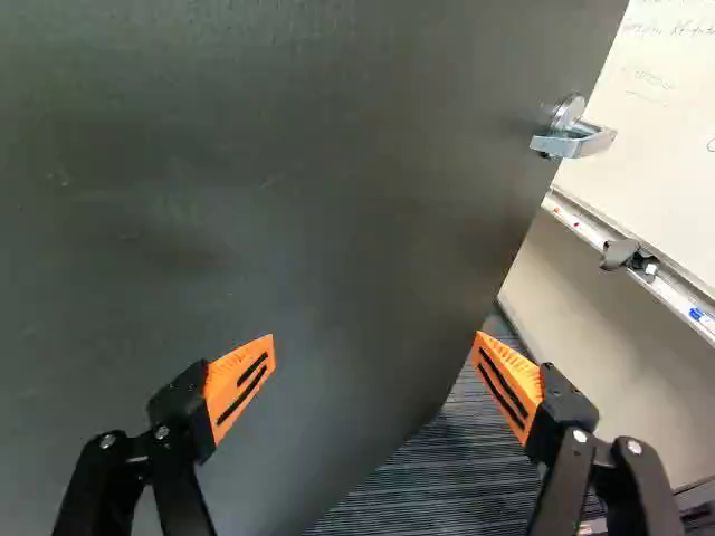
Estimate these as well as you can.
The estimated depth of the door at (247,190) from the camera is 181 millimeters.
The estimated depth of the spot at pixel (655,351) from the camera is 770 millimeters.
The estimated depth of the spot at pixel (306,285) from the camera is 261 millimeters.
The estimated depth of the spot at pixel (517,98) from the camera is 301 millimeters.
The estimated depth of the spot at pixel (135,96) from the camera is 127 millimeters.
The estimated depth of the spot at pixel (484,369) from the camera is 166 millimeters.
